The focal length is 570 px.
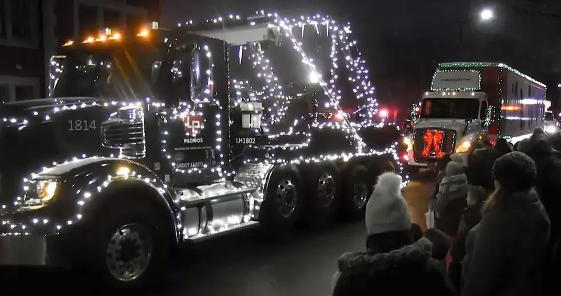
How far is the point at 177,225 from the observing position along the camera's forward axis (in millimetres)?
6895

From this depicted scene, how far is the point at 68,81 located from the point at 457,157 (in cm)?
515

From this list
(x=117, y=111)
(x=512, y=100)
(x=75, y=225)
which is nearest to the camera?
(x=75, y=225)

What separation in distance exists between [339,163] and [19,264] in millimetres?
6148

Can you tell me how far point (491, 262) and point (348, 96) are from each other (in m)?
7.52

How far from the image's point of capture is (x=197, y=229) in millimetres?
7406

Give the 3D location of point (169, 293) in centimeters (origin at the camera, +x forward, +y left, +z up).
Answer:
(645, 124, -163)

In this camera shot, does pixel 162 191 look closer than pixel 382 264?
No

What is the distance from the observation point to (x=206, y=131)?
7.99 m

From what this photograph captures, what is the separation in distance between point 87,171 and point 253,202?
9.74ft

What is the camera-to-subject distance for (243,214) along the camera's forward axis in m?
8.25

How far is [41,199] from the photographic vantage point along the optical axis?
5.91 m

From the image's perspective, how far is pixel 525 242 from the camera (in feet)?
10.3

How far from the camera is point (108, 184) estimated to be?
609 centimetres

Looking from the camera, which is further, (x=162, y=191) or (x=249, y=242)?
(x=249, y=242)

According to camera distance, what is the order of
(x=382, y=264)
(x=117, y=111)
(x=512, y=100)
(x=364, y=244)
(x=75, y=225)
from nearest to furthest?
(x=382, y=264) → (x=75, y=225) → (x=117, y=111) → (x=364, y=244) → (x=512, y=100)

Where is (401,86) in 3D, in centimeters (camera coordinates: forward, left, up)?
(4212, -888, 451)

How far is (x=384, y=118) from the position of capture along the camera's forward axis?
11.6 meters

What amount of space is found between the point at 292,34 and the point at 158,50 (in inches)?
108

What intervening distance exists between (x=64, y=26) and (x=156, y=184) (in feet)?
44.4

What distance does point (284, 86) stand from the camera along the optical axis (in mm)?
10305

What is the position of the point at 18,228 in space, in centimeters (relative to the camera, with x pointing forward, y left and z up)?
(564, 258, -79)
